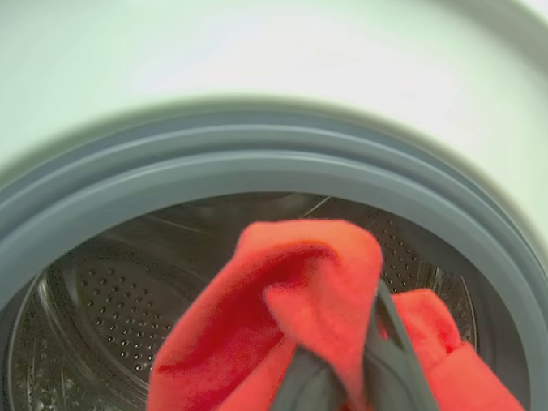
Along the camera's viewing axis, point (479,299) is 19.4 centimetres out.
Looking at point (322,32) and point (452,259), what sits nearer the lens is point (322,32).
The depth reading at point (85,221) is 15.5 centimetres.
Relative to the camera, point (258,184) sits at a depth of 15.6 centimetres.
